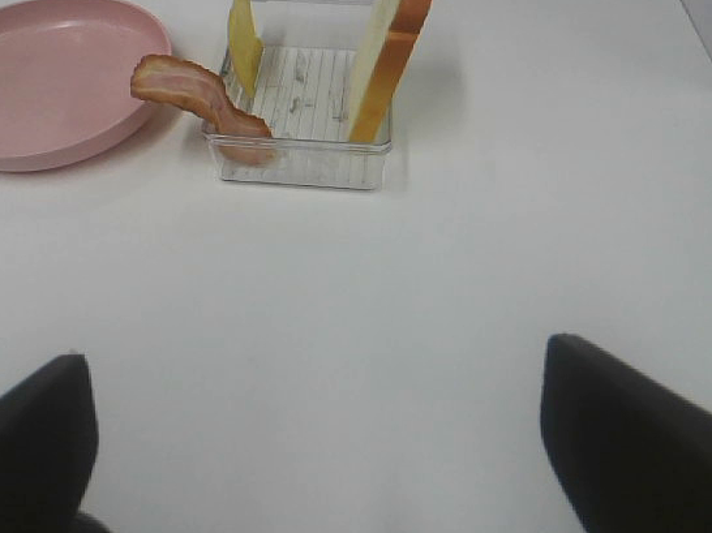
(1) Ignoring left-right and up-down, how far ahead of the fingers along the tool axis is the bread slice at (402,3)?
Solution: Roughly 32.6 cm
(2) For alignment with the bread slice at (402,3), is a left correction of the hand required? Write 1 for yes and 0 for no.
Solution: 0
